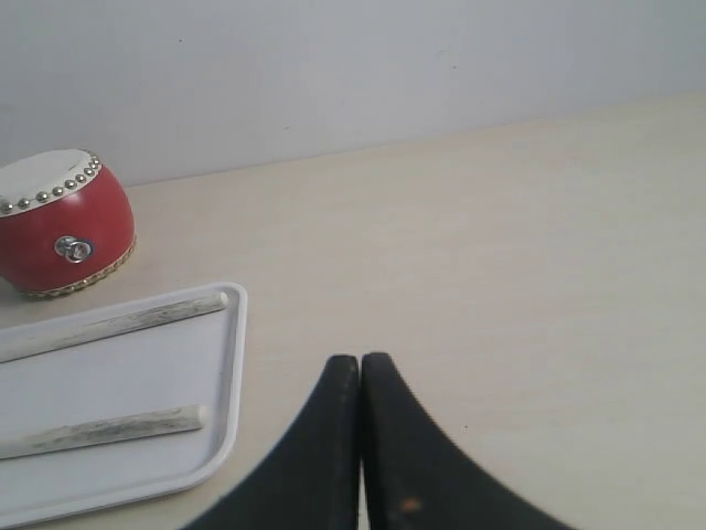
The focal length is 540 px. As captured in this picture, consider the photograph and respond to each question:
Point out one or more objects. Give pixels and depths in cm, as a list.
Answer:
- drum [64, 228]: 47.8 cm
- tray [227, 366]: 38.9 cm

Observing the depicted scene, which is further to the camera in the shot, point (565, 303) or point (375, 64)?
point (375, 64)

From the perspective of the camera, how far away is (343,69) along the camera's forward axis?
0.612 m

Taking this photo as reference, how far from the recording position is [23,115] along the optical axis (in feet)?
2.161

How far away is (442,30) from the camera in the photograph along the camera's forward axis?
58.5 cm

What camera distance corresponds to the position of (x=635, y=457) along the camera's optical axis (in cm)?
28.2

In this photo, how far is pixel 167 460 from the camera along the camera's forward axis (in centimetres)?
33.4

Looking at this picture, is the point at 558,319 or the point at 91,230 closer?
the point at 558,319

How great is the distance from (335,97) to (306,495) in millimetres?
600

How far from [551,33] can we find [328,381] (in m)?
0.586

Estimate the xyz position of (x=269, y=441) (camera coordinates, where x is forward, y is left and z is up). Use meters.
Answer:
(0.333, 0.050, -0.120)

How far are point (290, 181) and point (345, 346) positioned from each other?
28.9 centimetres

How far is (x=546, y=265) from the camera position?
422mm

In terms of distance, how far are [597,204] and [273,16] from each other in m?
0.377

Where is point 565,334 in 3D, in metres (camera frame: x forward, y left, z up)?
(0.361, -0.141, -0.059)

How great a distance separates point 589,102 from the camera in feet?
2.066

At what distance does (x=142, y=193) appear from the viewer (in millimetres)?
676

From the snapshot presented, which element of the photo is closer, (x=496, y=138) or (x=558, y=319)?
(x=558, y=319)
